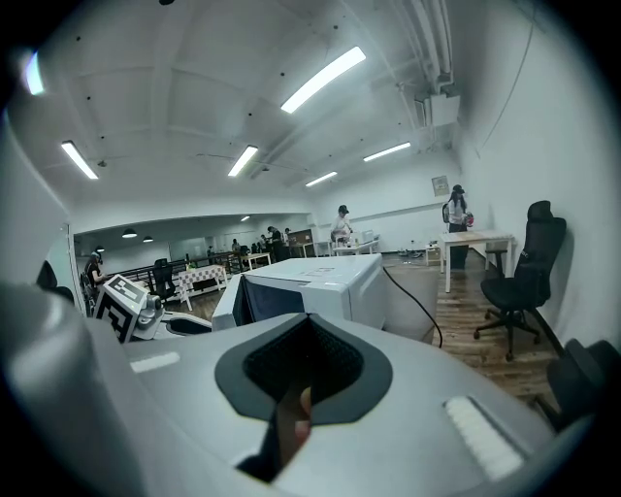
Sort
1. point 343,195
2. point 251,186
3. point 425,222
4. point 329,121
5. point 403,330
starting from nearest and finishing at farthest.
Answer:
1. point 403,330
2. point 329,121
3. point 425,222
4. point 251,186
5. point 343,195

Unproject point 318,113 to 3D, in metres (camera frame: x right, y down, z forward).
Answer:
(0.163, -2.609, 2.398)

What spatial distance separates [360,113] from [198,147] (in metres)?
3.71

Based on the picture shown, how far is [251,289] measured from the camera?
0.51 metres

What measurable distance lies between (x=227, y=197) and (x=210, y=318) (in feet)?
11.28

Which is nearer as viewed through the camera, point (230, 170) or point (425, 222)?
point (230, 170)

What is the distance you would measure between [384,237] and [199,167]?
6267mm

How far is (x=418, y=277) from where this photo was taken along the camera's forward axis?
80.4 cm

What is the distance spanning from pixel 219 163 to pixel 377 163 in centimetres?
486.4

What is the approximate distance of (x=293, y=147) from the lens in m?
3.46

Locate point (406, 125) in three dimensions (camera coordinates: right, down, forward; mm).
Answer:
(2334, -2857, 2649)

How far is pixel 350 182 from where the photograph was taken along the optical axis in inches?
202.65

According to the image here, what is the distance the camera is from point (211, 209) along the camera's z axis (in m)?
3.72

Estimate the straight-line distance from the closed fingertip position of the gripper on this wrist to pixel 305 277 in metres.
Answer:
0.23

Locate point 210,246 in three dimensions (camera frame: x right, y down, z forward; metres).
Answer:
(-3.606, 0.135, 4.672)

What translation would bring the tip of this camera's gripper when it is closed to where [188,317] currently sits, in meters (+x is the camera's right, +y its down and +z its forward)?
(-0.215, 0.085, 0.098)

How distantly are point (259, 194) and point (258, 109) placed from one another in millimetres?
2906

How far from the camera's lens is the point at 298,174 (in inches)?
197.61

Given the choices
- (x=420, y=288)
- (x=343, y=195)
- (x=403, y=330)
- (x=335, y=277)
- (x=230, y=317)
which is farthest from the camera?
(x=343, y=195)

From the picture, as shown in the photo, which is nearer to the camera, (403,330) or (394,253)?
(403,330)

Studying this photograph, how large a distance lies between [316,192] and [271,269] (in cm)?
606.0

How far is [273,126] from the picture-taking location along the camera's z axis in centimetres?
265.5

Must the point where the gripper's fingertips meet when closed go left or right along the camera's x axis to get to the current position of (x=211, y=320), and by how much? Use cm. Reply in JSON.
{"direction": "left", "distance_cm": 162.9}

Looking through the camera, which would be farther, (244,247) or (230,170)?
(244,247)

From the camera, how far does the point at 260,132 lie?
276.2 cm

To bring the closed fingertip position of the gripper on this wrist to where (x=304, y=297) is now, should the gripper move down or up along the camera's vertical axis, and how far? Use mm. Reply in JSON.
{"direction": "down", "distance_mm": 56}

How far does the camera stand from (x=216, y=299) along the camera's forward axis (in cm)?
298.2
